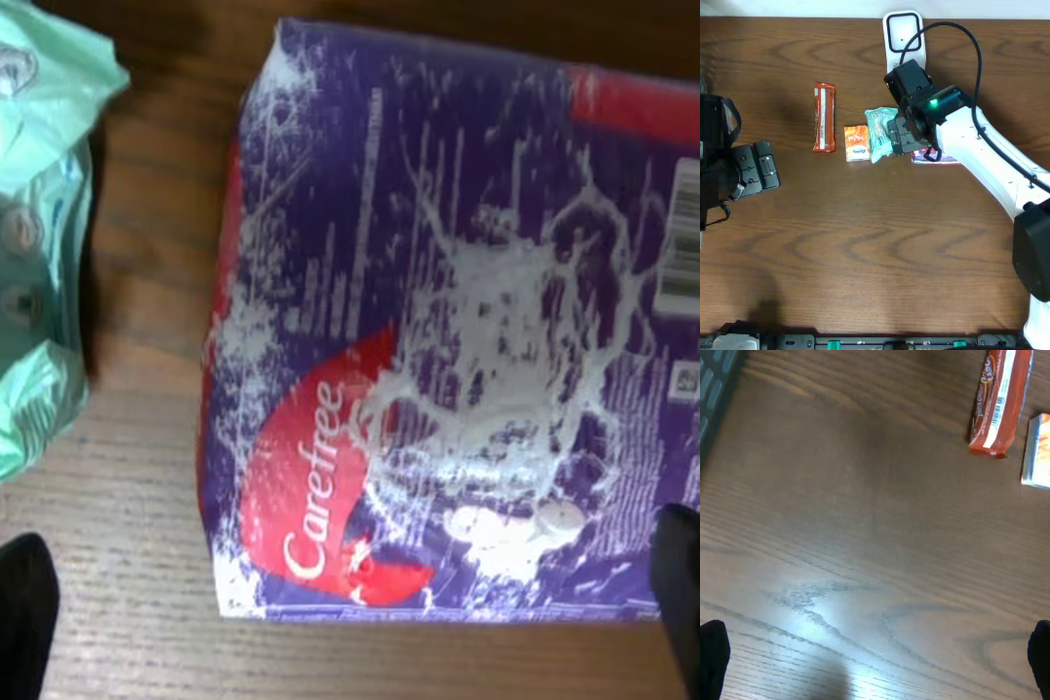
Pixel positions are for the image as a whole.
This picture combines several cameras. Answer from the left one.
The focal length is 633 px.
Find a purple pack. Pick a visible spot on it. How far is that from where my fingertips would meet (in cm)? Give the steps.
Where the fingertips would meet: pixel (333, 579), depth ≈ 9.5 cm
Purple pack: pixel (496, 333), depth ≈ 12.5 cm
Forward = object depth − fingertip depth = 12.5 − 9.5 = 3.0 cm
Right of the fingertips ≈ 3.2 cm
Down from the fingertips ≈ -3.8 cm
Straight-line distance = √(forward² + right² + down²) = √(3.0² + 3.2² + (-3.8)²) = 5.8 cm
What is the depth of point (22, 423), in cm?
13.1
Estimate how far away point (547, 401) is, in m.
0.13
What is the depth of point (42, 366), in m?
0.13
